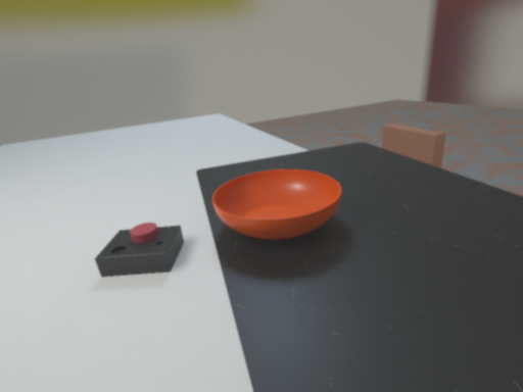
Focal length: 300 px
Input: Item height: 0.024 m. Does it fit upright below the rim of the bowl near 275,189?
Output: yes
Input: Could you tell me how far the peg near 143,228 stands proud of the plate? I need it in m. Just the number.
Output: 0.009
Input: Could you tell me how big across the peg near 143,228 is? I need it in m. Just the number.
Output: 0.027
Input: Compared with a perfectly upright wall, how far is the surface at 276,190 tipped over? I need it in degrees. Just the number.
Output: 45
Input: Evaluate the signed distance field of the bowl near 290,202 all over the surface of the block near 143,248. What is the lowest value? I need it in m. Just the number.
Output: 0.042
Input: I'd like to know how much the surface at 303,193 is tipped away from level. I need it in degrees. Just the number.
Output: 43
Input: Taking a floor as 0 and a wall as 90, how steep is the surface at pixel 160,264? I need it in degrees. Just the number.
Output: 90
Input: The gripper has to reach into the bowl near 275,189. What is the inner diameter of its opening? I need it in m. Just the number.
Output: 0.144
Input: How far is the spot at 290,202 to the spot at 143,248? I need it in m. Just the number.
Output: 0.192
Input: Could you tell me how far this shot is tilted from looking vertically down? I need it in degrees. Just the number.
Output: 67
